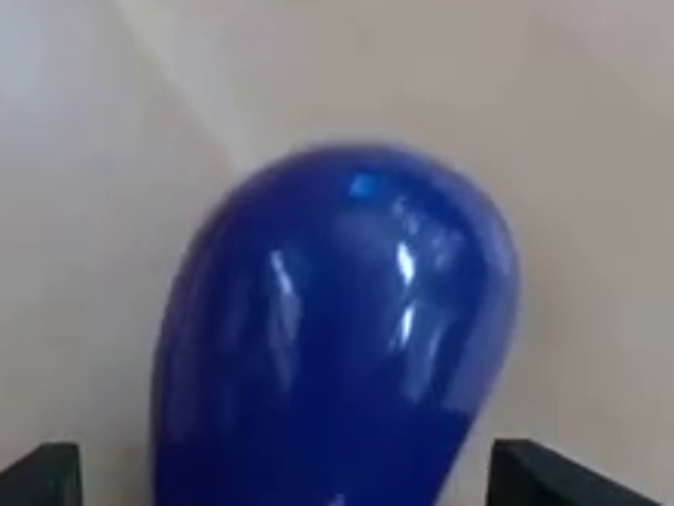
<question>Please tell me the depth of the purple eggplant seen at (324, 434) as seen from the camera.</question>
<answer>91 mm from the camera.</answer>
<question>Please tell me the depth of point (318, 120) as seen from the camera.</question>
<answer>125 mm from the camera.</answer>
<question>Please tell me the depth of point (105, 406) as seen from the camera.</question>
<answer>121 mm from the camera.</answer>
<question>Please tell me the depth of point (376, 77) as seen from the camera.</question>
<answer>125 mm from the camera.</answer>
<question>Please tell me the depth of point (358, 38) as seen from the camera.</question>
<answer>126 mm from the camera.</answer>
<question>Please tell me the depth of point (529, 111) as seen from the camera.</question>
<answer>125 mm from the camera.</answer>
